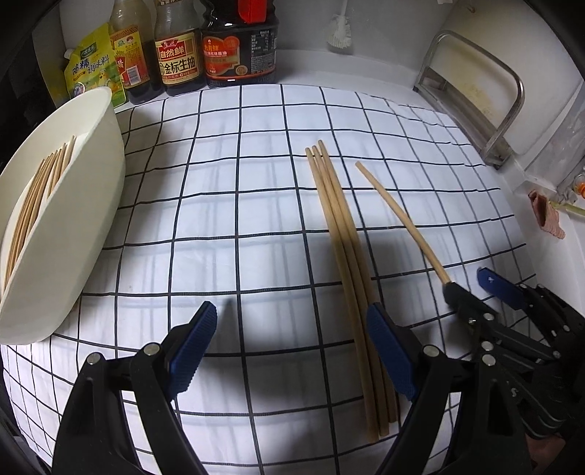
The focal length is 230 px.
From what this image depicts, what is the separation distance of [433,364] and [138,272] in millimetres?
177

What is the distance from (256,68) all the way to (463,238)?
299mm

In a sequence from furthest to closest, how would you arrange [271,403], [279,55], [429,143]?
[279,55], [429,143], [271,403]

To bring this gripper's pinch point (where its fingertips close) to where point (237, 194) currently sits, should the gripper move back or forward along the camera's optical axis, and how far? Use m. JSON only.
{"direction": "forward", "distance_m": 0.034}

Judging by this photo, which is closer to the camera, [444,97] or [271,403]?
[271,403]

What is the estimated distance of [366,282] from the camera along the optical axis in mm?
143

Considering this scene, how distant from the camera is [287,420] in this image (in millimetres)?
102

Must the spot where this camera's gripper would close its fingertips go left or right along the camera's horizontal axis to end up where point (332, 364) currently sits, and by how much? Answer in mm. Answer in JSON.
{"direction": "right", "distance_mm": 25}

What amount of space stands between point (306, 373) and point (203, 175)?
16.6 cm

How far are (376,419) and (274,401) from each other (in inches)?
2.60

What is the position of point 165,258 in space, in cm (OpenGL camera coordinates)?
(-8.8, -0.9, -13.9)

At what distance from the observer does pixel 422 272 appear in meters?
0.151

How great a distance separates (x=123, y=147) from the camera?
5.77 inches

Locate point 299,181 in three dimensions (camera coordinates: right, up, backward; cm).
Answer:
(0.6, 5.1, -17.5)

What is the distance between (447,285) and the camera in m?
0.137

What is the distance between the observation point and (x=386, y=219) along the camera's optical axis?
16.7 centimetres

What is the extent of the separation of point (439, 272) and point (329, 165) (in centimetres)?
12.9

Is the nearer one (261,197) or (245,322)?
(245,322)

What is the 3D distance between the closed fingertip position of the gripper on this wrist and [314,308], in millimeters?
15

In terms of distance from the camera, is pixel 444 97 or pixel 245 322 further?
pixel 444 97

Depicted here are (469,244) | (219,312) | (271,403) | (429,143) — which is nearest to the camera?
(271,403)

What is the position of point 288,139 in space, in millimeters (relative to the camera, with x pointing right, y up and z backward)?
(-3, 101, -197)

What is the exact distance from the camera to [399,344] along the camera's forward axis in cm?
7.5

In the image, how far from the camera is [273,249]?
14.8 cm

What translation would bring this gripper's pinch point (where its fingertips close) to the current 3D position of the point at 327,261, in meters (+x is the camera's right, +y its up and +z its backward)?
(0.024, 0.024, -0.017)

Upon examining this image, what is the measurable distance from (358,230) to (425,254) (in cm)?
6.0

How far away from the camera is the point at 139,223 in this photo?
148 millimetres
